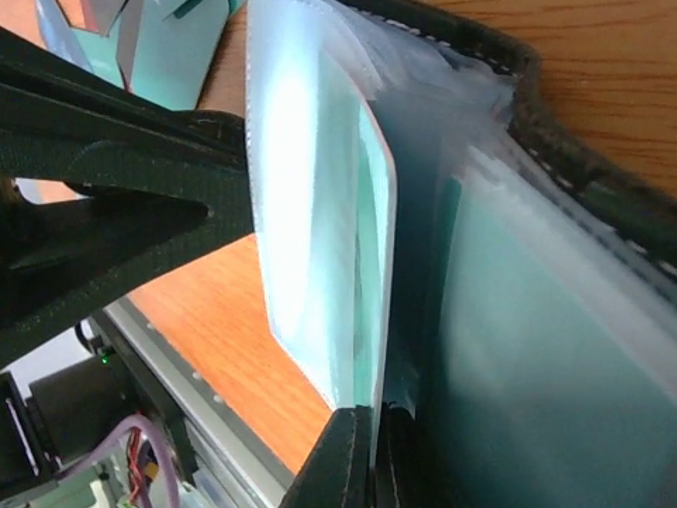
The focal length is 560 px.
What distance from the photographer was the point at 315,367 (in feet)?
0.440

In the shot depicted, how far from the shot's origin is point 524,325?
71 millimetres

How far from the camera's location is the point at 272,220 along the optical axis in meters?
0.123

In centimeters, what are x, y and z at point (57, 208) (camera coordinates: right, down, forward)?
(-7.1, -1.1, 14.3)

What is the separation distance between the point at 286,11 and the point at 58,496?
4.728 feet

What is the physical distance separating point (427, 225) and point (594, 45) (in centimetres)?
3.3

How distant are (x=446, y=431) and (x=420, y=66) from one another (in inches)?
2.32

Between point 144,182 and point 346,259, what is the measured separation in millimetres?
45

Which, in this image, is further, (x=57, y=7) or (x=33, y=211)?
(x=57, y=7)

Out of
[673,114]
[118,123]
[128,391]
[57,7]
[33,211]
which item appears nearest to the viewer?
[673,114]

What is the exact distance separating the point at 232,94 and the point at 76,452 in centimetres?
33.1

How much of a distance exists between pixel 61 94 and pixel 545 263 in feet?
0.332

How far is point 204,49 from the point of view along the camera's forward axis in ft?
0.476

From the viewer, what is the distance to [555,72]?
6.9 cm

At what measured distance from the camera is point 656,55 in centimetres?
5.8

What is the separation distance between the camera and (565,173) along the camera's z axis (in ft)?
0.215

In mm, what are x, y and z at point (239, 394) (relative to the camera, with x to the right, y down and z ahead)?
(-41, 59, 238)

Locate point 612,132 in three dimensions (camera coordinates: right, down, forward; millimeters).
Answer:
(34, -15, 65)

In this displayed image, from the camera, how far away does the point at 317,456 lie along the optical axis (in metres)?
0.074

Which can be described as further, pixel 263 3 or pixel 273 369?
pixel 273 369

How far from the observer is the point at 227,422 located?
310mm

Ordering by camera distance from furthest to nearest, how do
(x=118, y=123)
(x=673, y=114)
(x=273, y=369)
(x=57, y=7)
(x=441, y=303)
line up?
(x=57, y=7) > (x=273, y=369) > (x=118, y=123) > (x=441, y=303) > (x=673, y=114)

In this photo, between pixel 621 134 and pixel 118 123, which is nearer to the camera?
pixel 621 134
